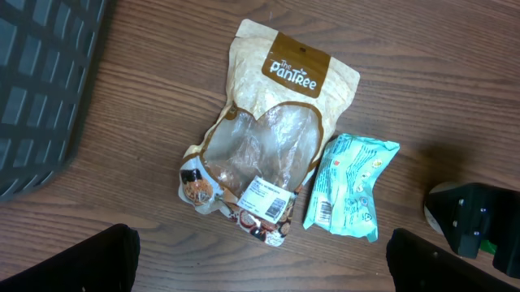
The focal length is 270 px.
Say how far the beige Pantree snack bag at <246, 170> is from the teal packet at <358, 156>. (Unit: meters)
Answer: 0.122m.
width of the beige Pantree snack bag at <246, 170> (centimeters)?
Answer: 11.8cm.
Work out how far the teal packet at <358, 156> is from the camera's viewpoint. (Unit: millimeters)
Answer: 285mm.
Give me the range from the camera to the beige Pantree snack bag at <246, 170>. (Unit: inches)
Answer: 10.8in.
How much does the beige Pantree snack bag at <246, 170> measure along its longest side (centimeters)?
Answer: 21.1cm.
